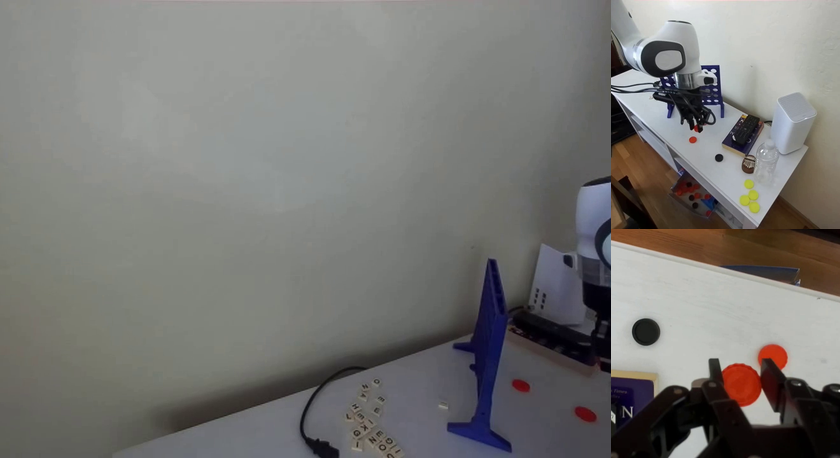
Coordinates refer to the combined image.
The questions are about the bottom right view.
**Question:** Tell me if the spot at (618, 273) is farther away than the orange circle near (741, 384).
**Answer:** Yes

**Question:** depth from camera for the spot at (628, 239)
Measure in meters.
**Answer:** 0.846 meters

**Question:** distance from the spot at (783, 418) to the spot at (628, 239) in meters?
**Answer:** 0.923 meters

